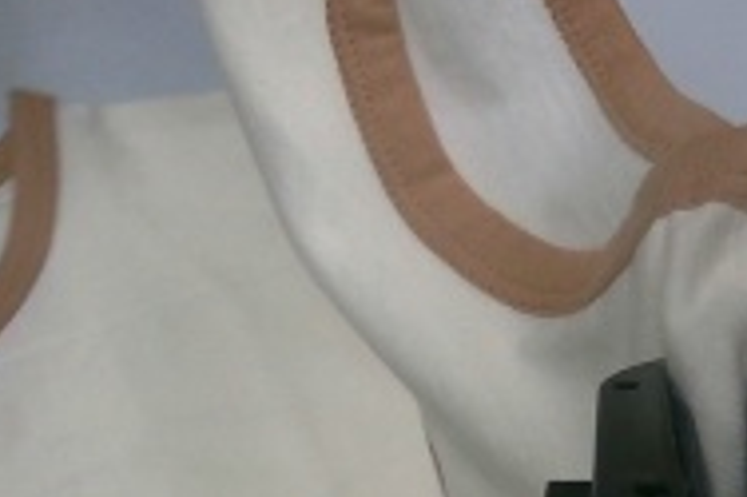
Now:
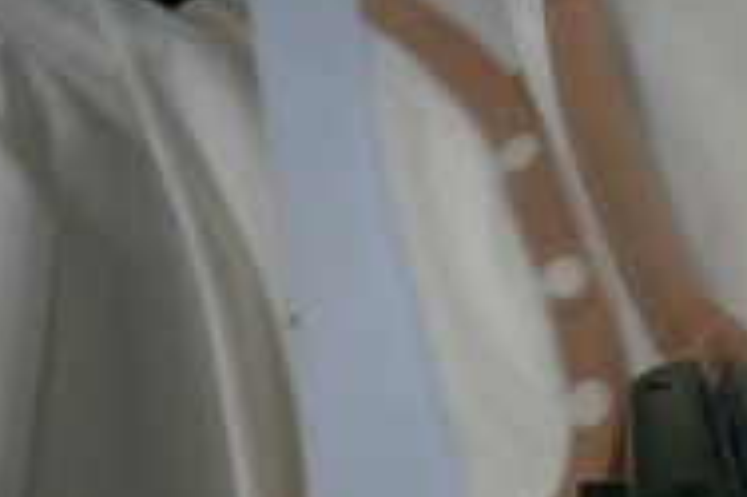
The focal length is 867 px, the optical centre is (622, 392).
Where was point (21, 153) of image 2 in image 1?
out of view
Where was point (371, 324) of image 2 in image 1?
out of view
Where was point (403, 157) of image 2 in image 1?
out of view
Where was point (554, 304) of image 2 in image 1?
out of view
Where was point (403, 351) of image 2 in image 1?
out of view
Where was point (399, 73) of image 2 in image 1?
out of view
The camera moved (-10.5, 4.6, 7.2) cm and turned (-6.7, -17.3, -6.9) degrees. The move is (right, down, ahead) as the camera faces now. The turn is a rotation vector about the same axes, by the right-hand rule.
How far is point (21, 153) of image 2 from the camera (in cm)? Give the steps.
Same point in image 1: out of view, so can't triangulate
Estimated depth ≈ 18.0 cm
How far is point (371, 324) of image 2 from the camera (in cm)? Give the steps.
Same point in image 1: out of view, so can't triangulate
Estimated depth ≈ 17.1 cm
